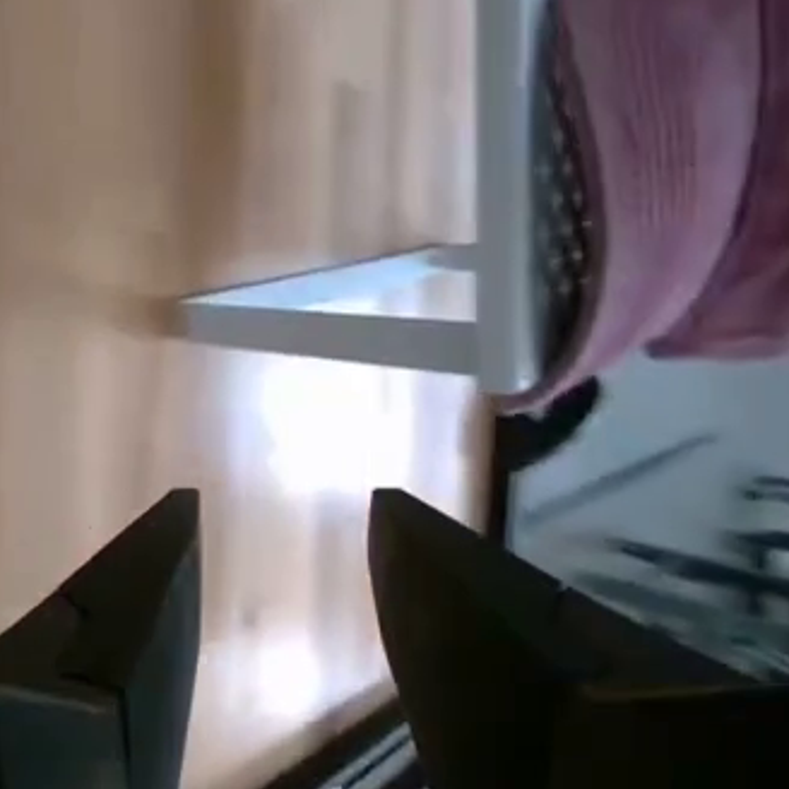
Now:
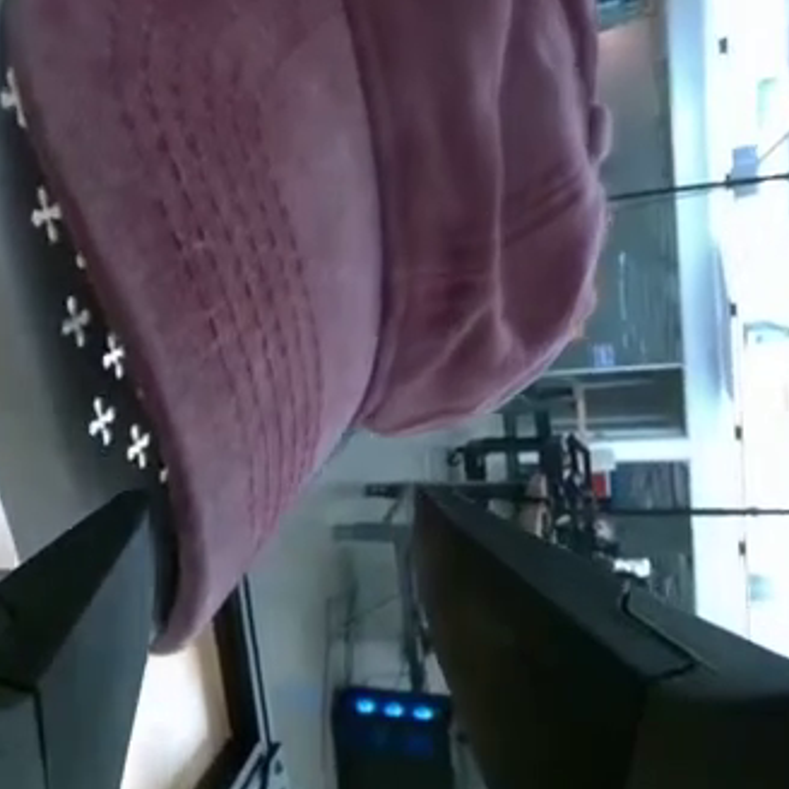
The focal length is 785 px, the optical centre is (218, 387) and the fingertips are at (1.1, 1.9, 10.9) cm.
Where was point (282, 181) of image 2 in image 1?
[690, 109]
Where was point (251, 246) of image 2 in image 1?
[669, 139]
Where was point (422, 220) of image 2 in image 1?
[786, 155]
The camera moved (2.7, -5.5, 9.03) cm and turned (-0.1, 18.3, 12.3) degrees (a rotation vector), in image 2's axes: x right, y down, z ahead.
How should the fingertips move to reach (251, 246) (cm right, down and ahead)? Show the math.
In image 1: (669, 139)
Lens distortion: small
With the camera's turn undone = (669, 139) rotated by (0.1, -18.3, -12.3) degrees = (327, 108)
Disparity in y = 108 − 246 = -138 px
Pixels from centre = 108 − 387 = -279 px
Depth = (focal length × move down − pixels from centre × move ahead) ÷ disparity = (785 × (-5.5) − (-279) × 9.03) ÷ (-138) = (-4317.5 − (-2519.37)) ÷ (-138) = -1798.13 ÷ (-138) = 13.0 cm
Right of the camera = (x − centre x) × depth ÷ focal length = (251 − 218) × 13.0 ÷ 785 = 0.5 cm
Down from the camera = (y − centre y) × depth ÷ focal length = (246 − 387) × 13.0 ÷ 785 = -2.3 cm
Offset = (right, down, depth) − fingertips = (0.5, -2.3, 13.0) − (1.1, 1.9, 10.9) = (-0.6, -4.2, 2.1) cm
Between the fingers? no
